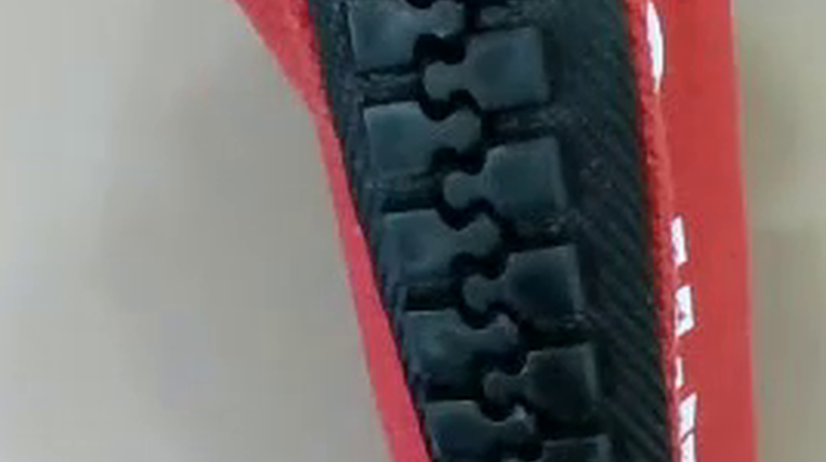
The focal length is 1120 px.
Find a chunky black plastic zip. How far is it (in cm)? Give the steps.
Position in the image: (433, 7)
Edges: (363, 214), (599, 154)
Size in pixels = √((599 − 363)² + (214 − 154)²) = 244 px
Real size ≈ 1.7 cm
Depth = focal length × real size / size in pixels = 1120 × 1.7 / 244 = 7.8 cm
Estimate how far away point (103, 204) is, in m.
0.193
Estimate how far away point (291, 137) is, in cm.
18.9
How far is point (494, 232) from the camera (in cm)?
7.5
